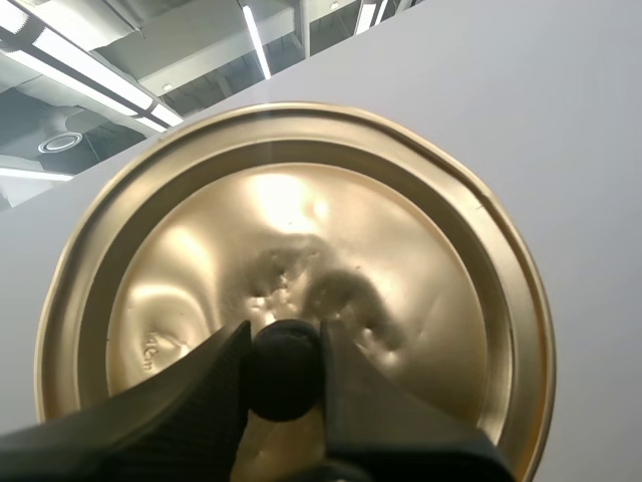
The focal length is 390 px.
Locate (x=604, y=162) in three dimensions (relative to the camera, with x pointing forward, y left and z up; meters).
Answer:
(0.375, -0.268, 0.075)

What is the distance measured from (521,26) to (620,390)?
0.373 meters

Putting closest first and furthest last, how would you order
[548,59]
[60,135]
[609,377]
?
[609,377]
[548,59]
[60,135]

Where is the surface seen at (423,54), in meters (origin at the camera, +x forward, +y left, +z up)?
(0.417, -0.103, 0.199)

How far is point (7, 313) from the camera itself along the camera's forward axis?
1.199 feet

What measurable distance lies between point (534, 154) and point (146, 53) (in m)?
1.383

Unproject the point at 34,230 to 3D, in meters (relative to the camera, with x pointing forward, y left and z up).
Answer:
(0.384, 0.292, 0.009)

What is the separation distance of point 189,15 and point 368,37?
1105mm

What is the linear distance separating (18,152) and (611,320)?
1682 mm

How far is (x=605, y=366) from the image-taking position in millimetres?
335

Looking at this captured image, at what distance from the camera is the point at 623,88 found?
391 mm

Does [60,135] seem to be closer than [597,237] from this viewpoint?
No

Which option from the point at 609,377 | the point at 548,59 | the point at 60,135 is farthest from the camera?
the point at 60,135

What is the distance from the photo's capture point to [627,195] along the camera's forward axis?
36.6cm

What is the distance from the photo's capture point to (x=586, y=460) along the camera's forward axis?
317 millimetres

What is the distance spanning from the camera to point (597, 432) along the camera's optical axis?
0.322 meters

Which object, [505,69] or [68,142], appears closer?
[505,69]

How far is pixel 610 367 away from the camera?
1.097ft

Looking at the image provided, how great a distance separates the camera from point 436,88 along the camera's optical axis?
1.334ft

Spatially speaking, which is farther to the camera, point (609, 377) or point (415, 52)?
point (415, 52)

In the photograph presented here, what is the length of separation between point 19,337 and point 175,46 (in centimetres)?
129.8

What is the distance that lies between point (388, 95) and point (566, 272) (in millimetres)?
244

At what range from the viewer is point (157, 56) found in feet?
4.506
